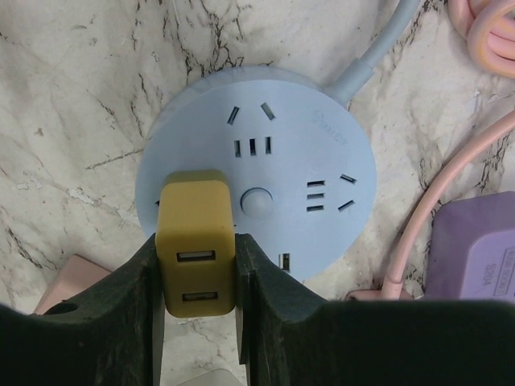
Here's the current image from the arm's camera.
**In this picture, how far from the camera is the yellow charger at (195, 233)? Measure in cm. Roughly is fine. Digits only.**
11

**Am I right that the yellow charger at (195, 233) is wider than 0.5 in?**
yep

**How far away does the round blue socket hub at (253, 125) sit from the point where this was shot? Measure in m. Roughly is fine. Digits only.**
0.13

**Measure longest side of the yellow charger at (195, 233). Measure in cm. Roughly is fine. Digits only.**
5

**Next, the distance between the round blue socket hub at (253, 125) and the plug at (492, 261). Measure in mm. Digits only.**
149

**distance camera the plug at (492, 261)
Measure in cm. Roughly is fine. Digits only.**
18

